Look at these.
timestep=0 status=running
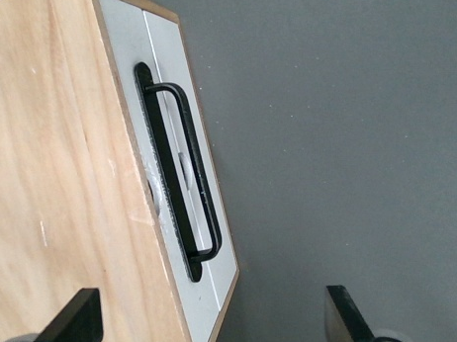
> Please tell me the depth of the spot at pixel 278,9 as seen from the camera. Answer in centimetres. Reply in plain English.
The distance from the camera to the spot at pixel 278,9 is 44.9 cm.
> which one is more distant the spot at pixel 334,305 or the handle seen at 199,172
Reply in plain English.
Of the spot at pixel 334,305 and the handle seen at 199,172, the one sitting further away is the handle seen at 199,172.
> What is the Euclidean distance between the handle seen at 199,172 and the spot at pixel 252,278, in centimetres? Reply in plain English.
The spot at pixel 252,278 lies at a distance from the handle seen at 199,172 of about 24.7 cm.
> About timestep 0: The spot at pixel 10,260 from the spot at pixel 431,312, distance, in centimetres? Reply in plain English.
As the crow flies, the spot at pixel 10,260 to the spot at pixel 431,312 is 49.6 cm.
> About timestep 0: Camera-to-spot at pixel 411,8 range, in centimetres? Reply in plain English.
From the lens, the spot at pixel 411,8 is about 42.1 cm away.
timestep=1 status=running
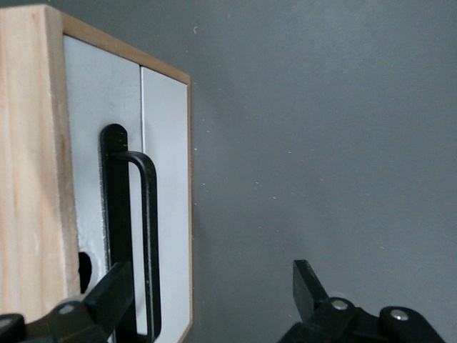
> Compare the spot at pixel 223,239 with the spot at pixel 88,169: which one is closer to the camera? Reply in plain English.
Between the spot at pixel 223,239 and the spot at pixel 88,169, the lens is nearest to the spot at pixel 88,169.
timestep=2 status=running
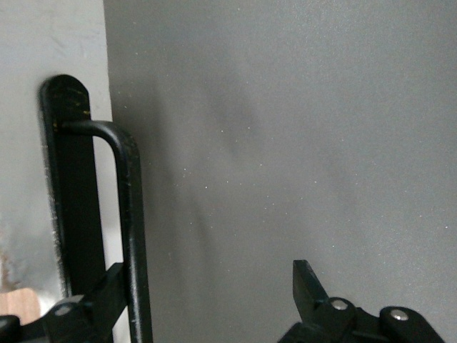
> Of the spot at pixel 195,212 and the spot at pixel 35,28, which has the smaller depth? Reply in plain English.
Comparing the spot at pixel 195,212 with the spot at pixel 35,28, the nearer to the camera is the spot at pixel 35,28.
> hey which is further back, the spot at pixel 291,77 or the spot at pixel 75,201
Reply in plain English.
Comparing the spot at pixel 291,77 with the spot at pixel 75,201, the object at greater depth is the spot at pixel 291,77.
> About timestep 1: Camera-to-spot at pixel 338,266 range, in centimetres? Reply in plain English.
From where the picture was taken, the spot at pixel 338,266 is about 34.2 cm away.
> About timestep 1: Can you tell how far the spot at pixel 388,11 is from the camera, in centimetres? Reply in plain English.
The range from the camera to the spot at pixel 388,11 is 29.2 cm.
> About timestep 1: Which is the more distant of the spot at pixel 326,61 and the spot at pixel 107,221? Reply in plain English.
Measured from the camera, the farther of the spot at pixel 326,61 and the spot at pixel 107,221 is the spot at pixel 326,61.
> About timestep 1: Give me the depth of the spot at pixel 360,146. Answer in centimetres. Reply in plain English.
The z-distance from the camera to the spot at pixel 360,146 is 31.7 cm.
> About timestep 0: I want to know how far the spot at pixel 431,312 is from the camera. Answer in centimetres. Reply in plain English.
Judging by eye, the spot at pixel 431,312 is 49.6 cm from the camera.
